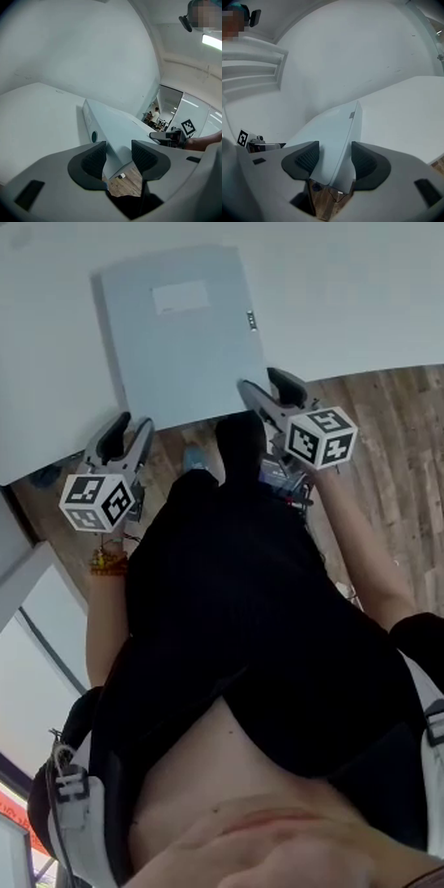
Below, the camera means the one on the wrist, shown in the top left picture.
the spot at pixel (x=123, y=49) depth estimate (centimeters)	65
farthest of the spot at pixel (x=135, y=72) and the spot at pixel (x=94, y=90)	spot at pixel (x=135, y=72)
the spot at pixel (x=123, y=49) to the spot at pixel (x=161, y=87) dist (centimeters)	217
real distance the spot at pixel (x=168, y=106) to the spot at pixel (x=78, y=81) (centimeters)	576
the spot at pixel (x=161, y=87) to the spot at pixel (x=78, y=81) depth separation (centimeters)	136
the spot at pixel (x=168, y=106) depth (from camera) (centimeters)	394
